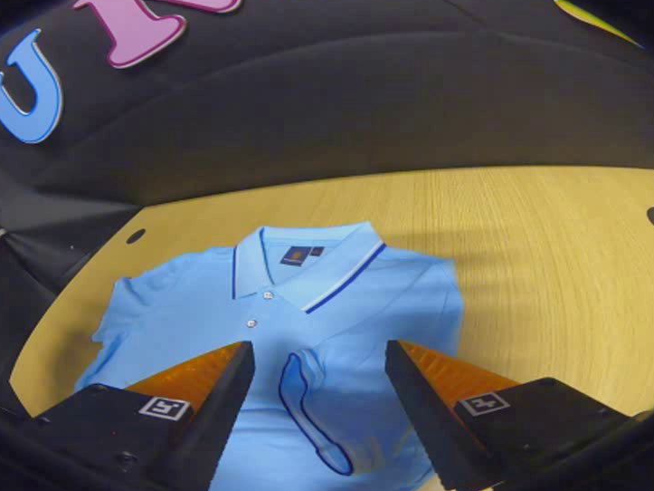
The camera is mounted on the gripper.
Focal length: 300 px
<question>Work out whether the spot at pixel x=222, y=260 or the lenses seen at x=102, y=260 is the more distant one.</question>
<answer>No lenses in view, so I can't say.</answer>
<question>Is the spot at pixel x=505, y=259 or the spot at pixel x=444, y=381 the nearer one?</question>
<answer>The spot at pixel x=444, y=381.</answer>
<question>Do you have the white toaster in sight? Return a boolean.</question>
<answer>False</answer>
<question>Locate the wooden bench and estimate the distance from the camera (mm).</question>
<answer>x=548, y=263, 211 mm</answer>
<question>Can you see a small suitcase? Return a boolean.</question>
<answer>False</answer>
